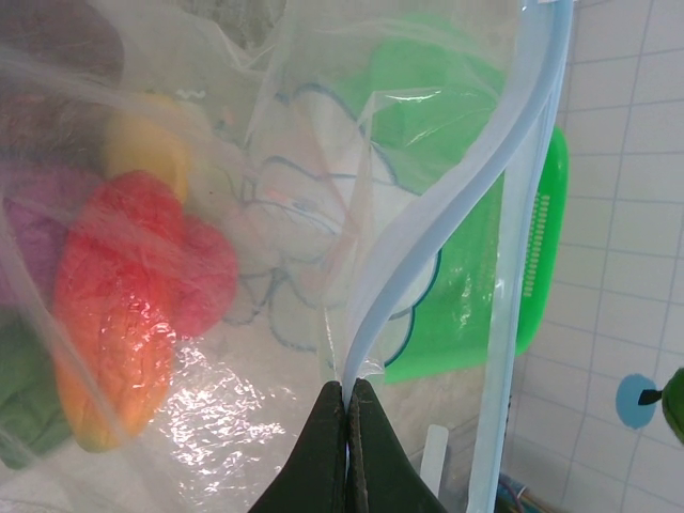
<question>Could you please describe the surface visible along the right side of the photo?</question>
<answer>It is a white surface marked with a grid of thin lines.</answer>
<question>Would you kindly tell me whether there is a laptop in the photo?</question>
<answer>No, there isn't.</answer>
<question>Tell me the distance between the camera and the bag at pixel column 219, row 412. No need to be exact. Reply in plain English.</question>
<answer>The bag at pixel column 219, row 412 is at a depth of 0.33 m.</answer>
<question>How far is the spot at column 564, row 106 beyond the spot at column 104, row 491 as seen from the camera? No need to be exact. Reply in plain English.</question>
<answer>Relative to the spot at column 104, row 491, the spot at column 564, row 106 is further back by 0.41 m.</answer>
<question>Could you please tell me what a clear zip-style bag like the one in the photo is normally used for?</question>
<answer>Storing and carrying items</answer>
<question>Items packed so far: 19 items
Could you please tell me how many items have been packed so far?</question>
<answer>19 items</answer>
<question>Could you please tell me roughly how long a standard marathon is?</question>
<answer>A standard marathon is about 42.2 kilometres long.</answer>
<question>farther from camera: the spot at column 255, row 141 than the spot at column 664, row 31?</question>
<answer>no</answer>
